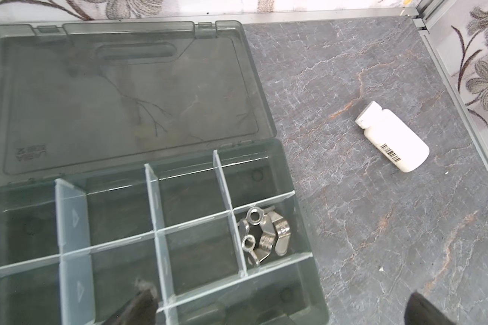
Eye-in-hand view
A bar sliding in from the left side of the image would reach which one last, the white bottle located at [393, 137] or the smoky lid?

the white bottle

If I drag the smoky lid straight toward the white bottle located at [393, 137], which way does it move in the image, left or right?

right

